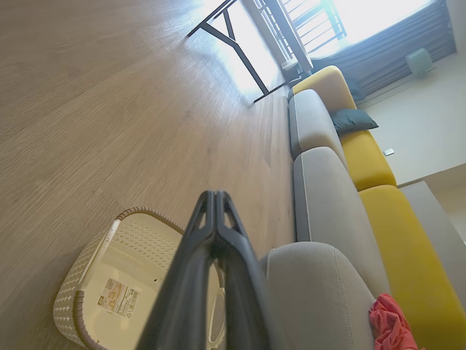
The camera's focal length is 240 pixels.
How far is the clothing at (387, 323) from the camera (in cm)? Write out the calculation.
Real span ≈ 8.8 cm
Opposite edges: (371, 326), (406, 320)
Span in the image = √((406 - 371)² + (326 - 320)²) = 36 px
Distance = focal length × real span / span in the image = 240 × 8.8 / 36 = 58.7 cm
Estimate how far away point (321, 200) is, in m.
1.399
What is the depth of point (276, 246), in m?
1.152
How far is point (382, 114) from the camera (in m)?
2.891
